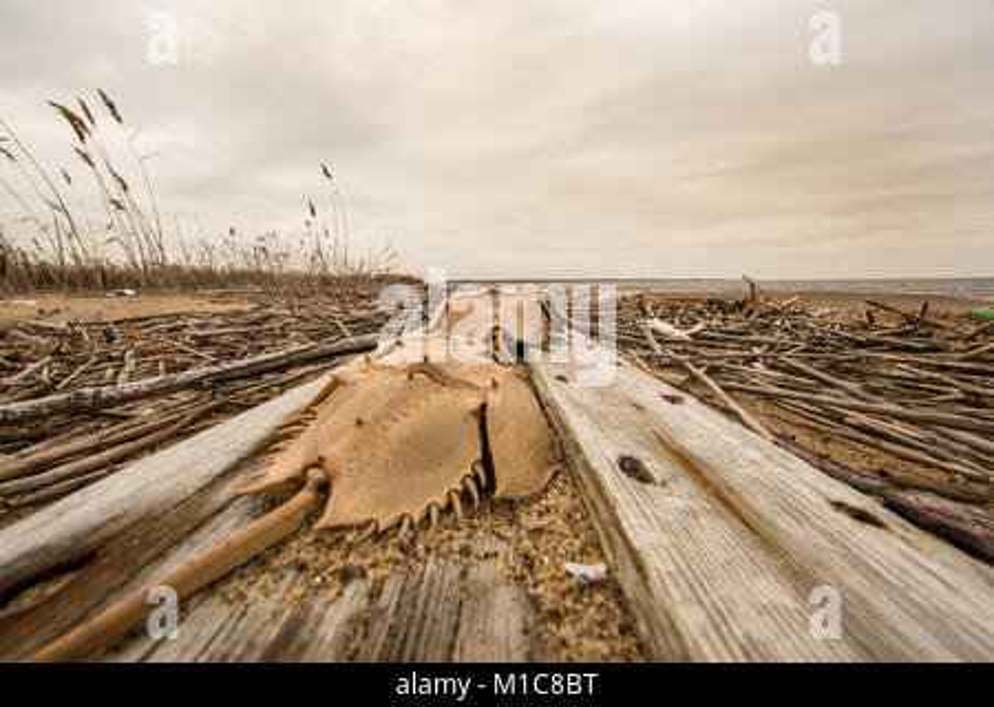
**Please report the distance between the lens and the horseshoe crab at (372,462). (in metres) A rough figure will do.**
Roughly 0.23 m

